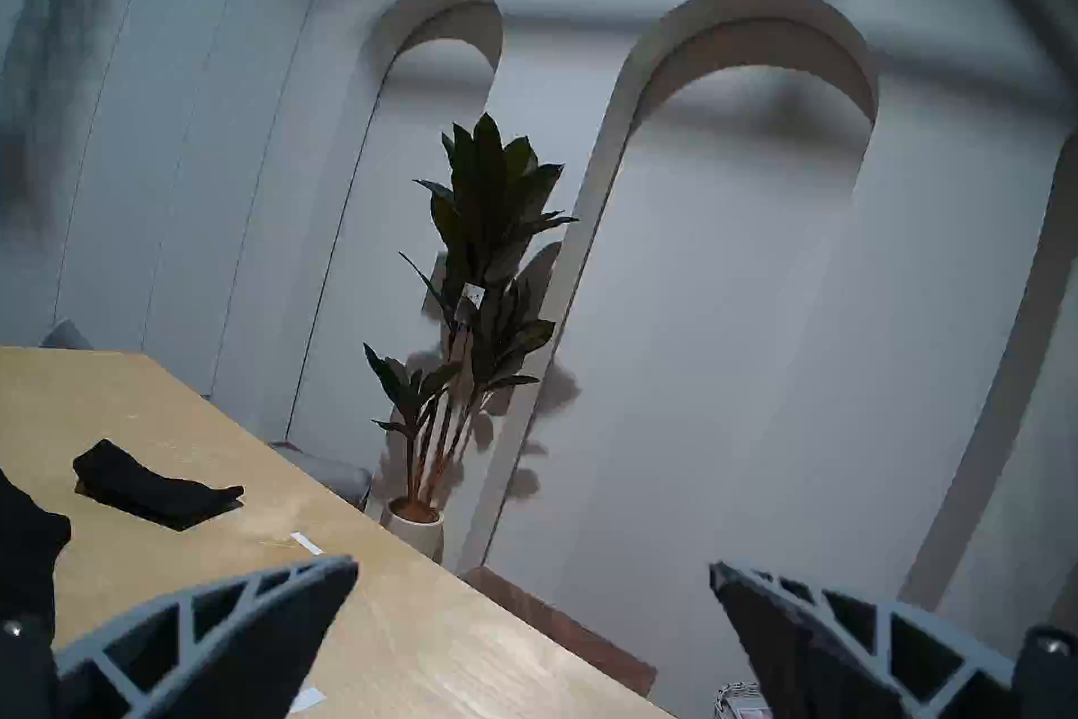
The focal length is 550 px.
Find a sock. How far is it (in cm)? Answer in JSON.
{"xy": [110, 476], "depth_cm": 49.0}
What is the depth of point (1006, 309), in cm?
121.1
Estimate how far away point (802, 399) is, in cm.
145.8
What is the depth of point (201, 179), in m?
2.30
